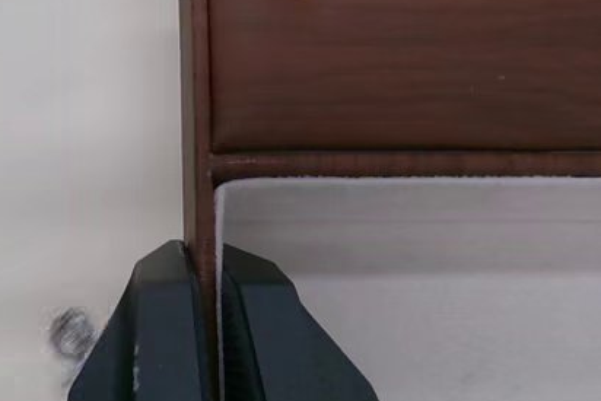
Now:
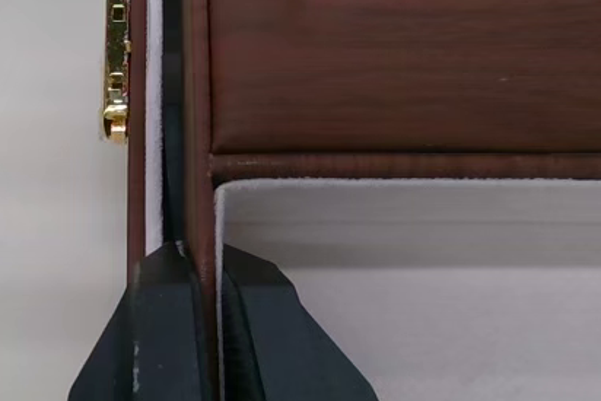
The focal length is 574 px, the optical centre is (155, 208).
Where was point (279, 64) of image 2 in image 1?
moved
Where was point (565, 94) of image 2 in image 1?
moved
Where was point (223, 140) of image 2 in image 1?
moved
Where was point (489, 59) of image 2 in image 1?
moved
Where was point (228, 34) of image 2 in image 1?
moved
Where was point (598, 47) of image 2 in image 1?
moved
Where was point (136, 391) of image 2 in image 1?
on the gripper
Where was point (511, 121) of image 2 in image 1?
moved
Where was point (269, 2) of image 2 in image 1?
moved
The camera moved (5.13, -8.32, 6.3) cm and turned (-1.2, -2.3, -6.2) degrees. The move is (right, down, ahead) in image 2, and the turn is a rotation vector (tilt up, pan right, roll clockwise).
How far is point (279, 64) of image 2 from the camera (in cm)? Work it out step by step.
In image 1: it moved, so can't triangulate
Depth ≈ 8.6 cm
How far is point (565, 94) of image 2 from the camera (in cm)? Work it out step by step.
In image 1: it moved, so can't triangulate
Depth ≈ 8.5 cm
